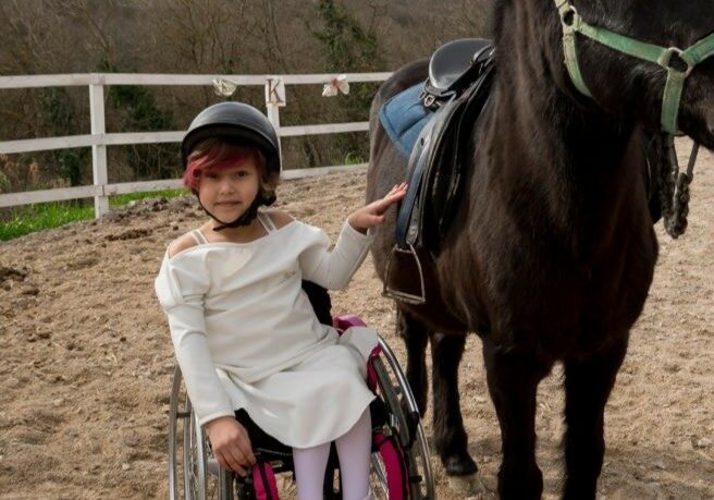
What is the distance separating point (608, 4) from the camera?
66.1 inches

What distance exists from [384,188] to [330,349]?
3.65 ft

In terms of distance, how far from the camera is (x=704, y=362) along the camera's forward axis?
14.9 feet

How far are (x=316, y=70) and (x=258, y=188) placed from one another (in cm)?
1806

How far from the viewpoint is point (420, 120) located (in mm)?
3332

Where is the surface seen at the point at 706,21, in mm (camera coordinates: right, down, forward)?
(612, -399, 1503)

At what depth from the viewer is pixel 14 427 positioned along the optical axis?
392 centimetres

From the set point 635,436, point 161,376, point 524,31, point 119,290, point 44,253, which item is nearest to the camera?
point 524,31

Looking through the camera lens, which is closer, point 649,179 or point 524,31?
point 524,31

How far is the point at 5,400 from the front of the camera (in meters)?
4.24

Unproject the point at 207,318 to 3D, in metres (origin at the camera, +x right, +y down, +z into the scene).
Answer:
(-0.42, 0.19, 2.44)

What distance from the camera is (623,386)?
4.34 metres

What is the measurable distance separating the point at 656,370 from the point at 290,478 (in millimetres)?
2122

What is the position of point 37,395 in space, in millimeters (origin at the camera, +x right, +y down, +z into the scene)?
(-1601, 731, 4309)

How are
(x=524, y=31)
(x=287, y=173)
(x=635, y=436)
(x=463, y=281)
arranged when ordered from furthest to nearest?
(x=287, y=173) → (x=635, y=436) → (x=463, y=281) → (x=524, y=31)

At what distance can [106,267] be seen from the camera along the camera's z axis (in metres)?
6.68

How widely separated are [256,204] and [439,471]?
1.70 m

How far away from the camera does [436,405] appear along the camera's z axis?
373 cm

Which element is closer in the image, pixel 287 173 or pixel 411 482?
pixel 411 482

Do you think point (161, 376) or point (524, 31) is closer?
point (524, 31)

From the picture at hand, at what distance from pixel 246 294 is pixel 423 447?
660 mm

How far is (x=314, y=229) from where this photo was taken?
262cm

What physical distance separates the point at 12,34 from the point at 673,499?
15.8 meters
